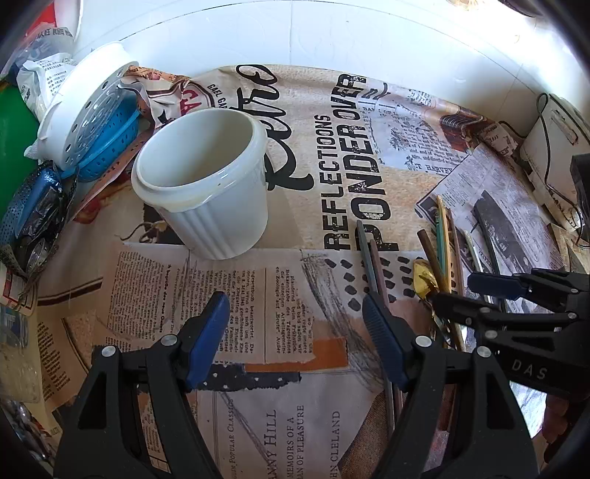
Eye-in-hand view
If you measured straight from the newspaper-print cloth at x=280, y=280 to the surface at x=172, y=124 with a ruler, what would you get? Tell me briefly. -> 14.6 cm or so.
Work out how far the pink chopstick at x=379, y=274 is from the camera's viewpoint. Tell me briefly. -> Roughly 17.6 cm from the viewpoint.
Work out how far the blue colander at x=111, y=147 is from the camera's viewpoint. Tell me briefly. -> Roughly 20.1 cm.
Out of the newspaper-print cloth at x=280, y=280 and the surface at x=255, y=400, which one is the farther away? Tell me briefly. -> Probably the newspaper-print cloth at x=280, y=280.
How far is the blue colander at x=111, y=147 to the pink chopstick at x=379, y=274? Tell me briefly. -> I'd say 33.9 cm.
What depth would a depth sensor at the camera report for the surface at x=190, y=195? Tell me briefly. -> Roughly 10.3 cm.
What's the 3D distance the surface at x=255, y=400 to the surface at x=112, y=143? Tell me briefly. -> Just about 32.1 cm.
